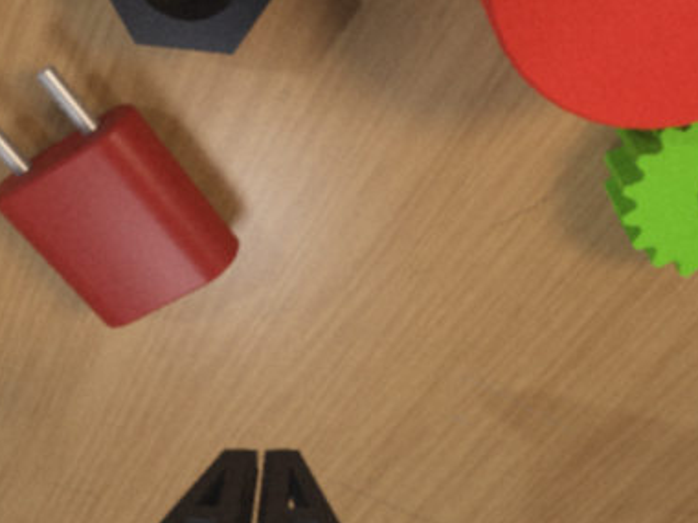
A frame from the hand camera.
Need to know if the cylinder seen at (640, 8) is further from the camera than the charger seen at (111, 210).
nope
Find the distance between the spot at (22, 373) and the camera. Reply in plain English.
Around 230mm.
How much distance separates the camera from the nut seen at (179, 8)? Reply in plain English.
I'd estimate 165mm.
Find the distance between the nut seen at (179, 8) and the cylinder seen at (640, 8). Reply in plain English.
approx 84mm
Please determine how far apart the spot at (22, 373) and the charger seen at (111, 210) are. Reply in plain English.
They're about 74mm apart.
What is the depth value of the spot at (318, 463)? Reply in plain English.
The spot at (318, 463) sits about 250mm away.
Find the distance between the spot at (478, 267) and the camera. Reply in plain English.
It's 212mm away.
What depth does the camera see the spot at (371, 177) at? Reply in plain English.
It's roughly 198mm from the lens.
